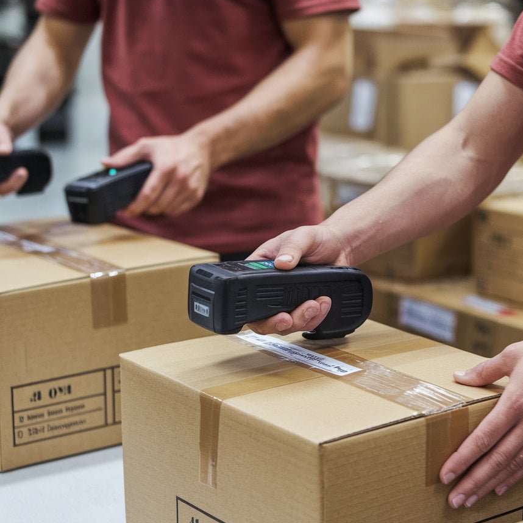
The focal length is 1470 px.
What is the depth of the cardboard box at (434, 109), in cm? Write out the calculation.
Endpoints: (390, 85), (477, 85)
True size: about 20.7 cm
Size in pixels = 477 - 390 = 87 px
Distance = focal length * true size / size in pixels = 1470 * 20.7 / 87 = 349.8 cm
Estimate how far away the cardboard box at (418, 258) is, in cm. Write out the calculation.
Endpoints: (321, 135), (454, 276)
True size: about 37.7 cm
Size in pixels = sqrt((454 - 321)^2 + (276 - 135)^2) = 194 px
Distance = focal length * true size / size in pixels = 1470 * 37.7 / 194 = 285.7 cm
